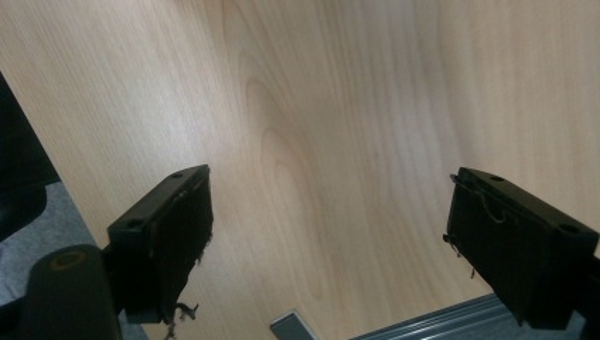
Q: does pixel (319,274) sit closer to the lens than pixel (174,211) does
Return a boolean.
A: False
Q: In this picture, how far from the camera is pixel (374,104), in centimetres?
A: 18.5 cm.
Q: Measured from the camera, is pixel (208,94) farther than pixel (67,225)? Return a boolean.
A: False
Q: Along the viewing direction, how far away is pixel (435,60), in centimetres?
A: 18.2 cm.
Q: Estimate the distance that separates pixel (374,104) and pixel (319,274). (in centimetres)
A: 11.9 cm.
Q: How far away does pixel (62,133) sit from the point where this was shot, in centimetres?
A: 17.3 cm.
